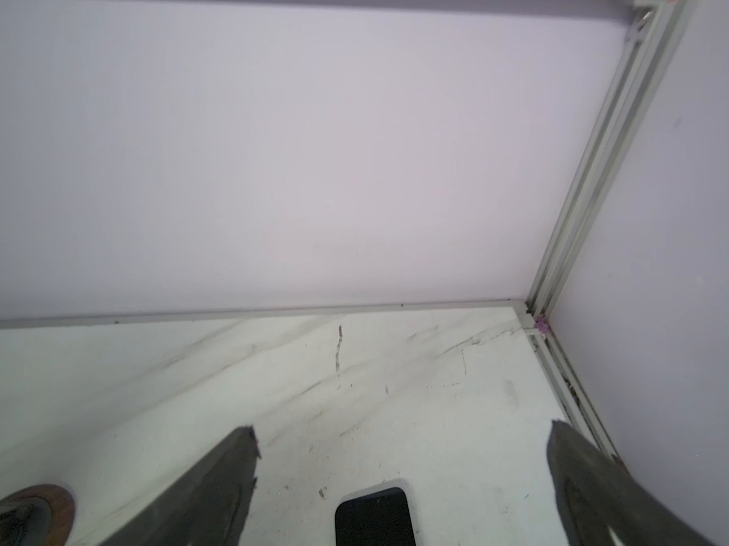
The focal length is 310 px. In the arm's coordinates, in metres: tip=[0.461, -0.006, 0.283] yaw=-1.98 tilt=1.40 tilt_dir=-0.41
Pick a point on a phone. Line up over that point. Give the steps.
Phone: pixel (373, 520)
Going straight down, the gripper lands: below the image
Gap right in the image: about -0.019 m
Gap up in the image: about 0.052 m
Image right, in the arm's axes = (cos(yaw), sin(yaw)) = (cos(-1.98), sin(-1.98)) = (-0.398, -0.917)
Image up, in the arm's axes = (-sin(yaw), cos(yaw)) = (0.917, -0.398)
Move = gap right * image right + gap up * image up = -0.019 * (-0.398, -0.917) + 0.052 * (0.917, -0.398) = (0.055, -0.003) m
Goal = tip + move = (0.461, -0.006) + (0.055, -0.003) = (0.516, -0.009) m
Distance to move = sqrt(0.055^2 + (-0.003)^2) = 0.055 m
Lined up before moving (within 0.02 m)? 0.055 >= 0.02, so no
